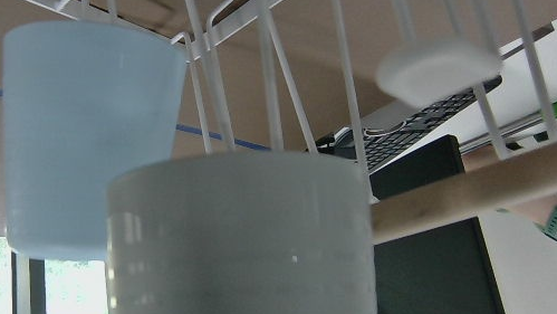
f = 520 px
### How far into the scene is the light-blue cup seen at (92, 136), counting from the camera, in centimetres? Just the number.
18.1

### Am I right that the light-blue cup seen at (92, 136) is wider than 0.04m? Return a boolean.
True

